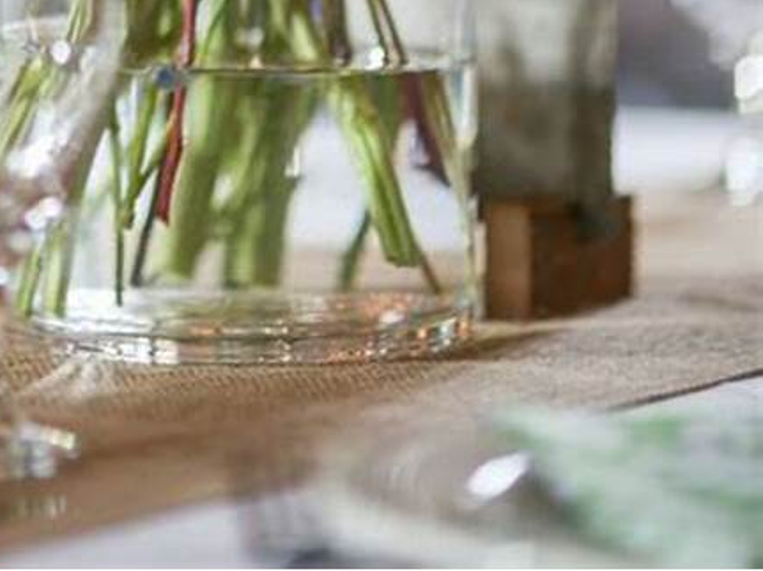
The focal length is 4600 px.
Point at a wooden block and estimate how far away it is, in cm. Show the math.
Pixel: (554, 257)
Edges: (485, 267), (632, 246)
Size in pixels = √((632 - 485)² + (267 - 246)²) = 148 px
Physical size ≈ 4.7 cm
Distance from the camera = focal length × physical size / size in pixels = 4600 × 4.7 / 148 = 146.1 cm
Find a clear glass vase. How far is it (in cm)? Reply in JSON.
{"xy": [287, 75], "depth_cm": 137.2}
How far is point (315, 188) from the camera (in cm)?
136.8
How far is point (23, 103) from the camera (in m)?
1.24
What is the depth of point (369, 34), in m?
1.39
